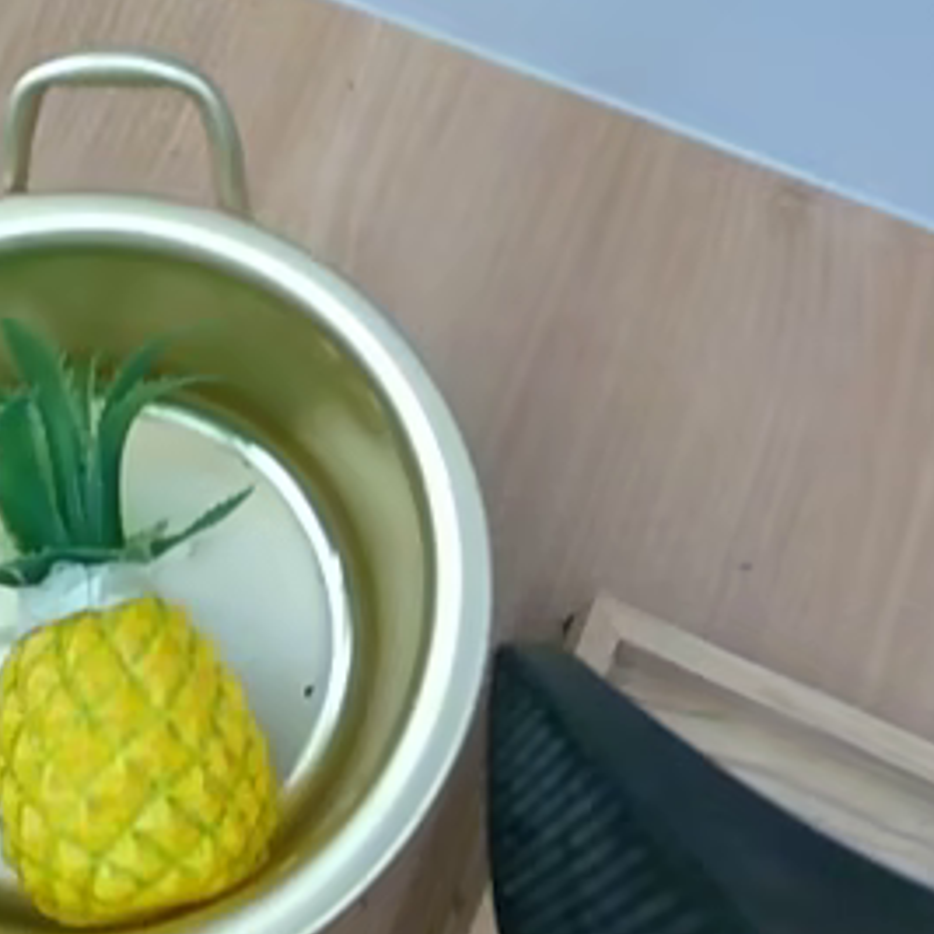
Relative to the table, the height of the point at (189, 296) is 6.0 cm.
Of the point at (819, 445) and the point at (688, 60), the point at (688, 60) is higher.
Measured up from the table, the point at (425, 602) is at 7.0 cm.
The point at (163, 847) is 6.5 cm above the table.
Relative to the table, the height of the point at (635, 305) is 0.0 cm.
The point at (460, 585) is 7.3 cm above the table.
